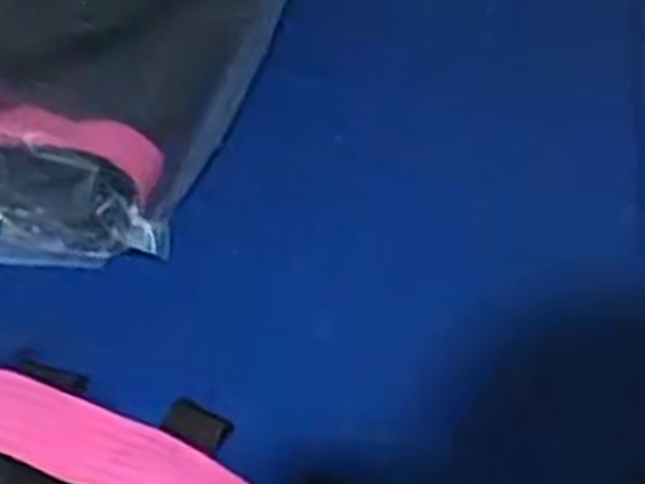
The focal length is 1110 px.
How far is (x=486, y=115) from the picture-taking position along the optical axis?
0.912 m

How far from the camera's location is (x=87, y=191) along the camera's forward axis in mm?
606

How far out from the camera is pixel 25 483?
503 mm

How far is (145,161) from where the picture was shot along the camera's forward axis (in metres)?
0.635

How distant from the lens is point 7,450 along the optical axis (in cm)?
51.5

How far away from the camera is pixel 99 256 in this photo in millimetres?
627

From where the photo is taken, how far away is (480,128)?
91.4cm
